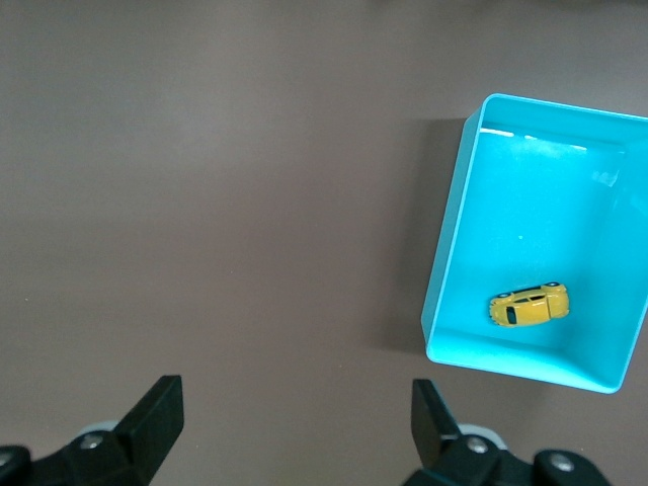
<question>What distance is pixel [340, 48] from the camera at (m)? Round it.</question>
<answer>0.52 m</answer>
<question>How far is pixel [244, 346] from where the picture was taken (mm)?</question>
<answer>602 mm</answer>
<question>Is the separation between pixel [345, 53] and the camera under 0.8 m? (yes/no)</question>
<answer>Yes</answer>
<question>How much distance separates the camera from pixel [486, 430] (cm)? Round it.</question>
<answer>59 cm</answer>
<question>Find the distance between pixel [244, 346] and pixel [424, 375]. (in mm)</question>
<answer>278 mm</answer>
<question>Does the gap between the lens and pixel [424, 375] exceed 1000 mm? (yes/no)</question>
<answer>No</answer>
